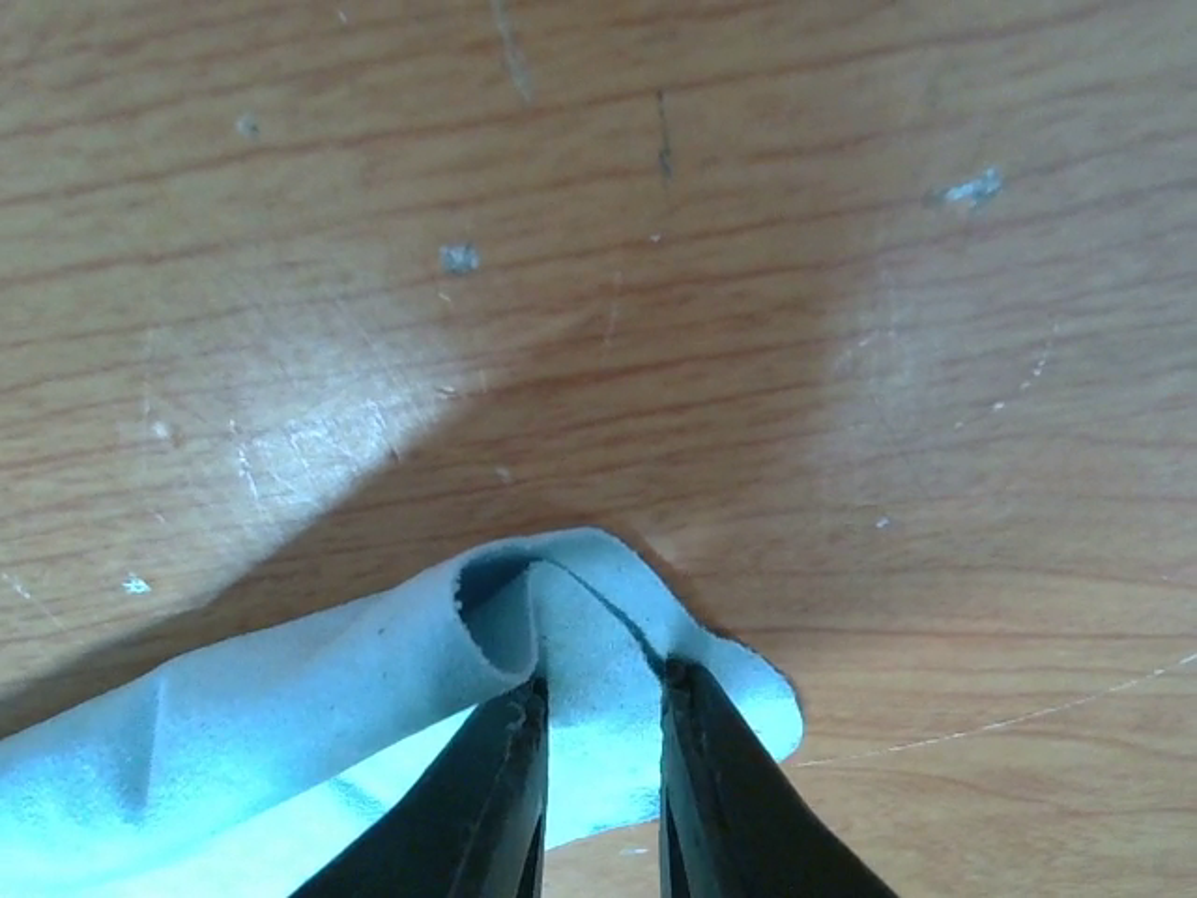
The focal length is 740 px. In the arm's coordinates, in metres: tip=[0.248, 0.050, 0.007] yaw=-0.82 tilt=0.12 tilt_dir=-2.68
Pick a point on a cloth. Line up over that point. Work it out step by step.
Cloth: at (221, 775)
Going straight down, the gripper lands at: (609, 694)
Offset right in the picture ≈ -0.048 m
Offset up in the picture ≈ -0.003 m
Picture right, in the arm's axes = (cos(yaw), sin(yaw)) = (cos(-0.82), sin(-0.82)) = (0.682, -0.731)
Picture up, in the arm's axes = (-sin(yaw), cos(yaw)) = (0.731, 0.682)
Move = offset right × picture right + offset up × picture up = -0.048 × (0.682, -0.731) + (-0.003) × (0.731, 0.682) = (-0.035, 0.033) m
New position = tip + move = (0.248, 0.050) + (-0.035, 0.033) = (0.213, 0.083) m
Length of the move = √((-0.035)² + 0.033²) = 0.048 m
Lined up to begin with (within 0.02 m)? 0.048 ≥ 0.02, so no
